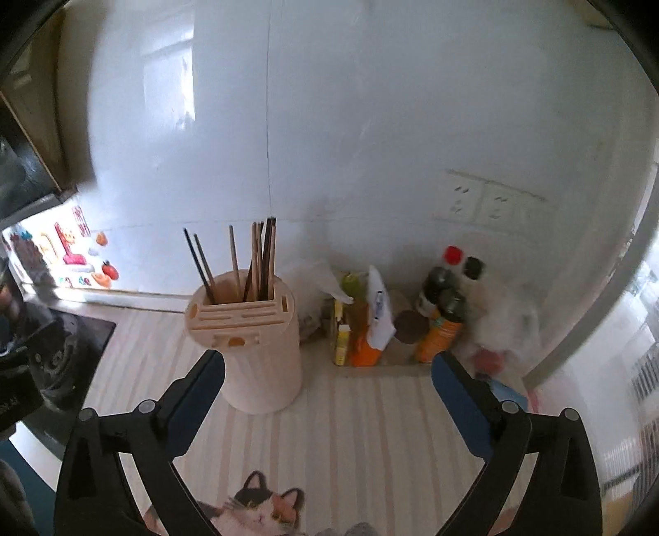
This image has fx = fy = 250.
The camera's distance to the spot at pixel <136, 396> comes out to 0.335 m.
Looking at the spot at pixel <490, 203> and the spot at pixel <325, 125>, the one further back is the spot at pixel <490, 203>.
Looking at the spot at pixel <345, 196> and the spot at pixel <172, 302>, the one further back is the spot at pixel <172, 302>.
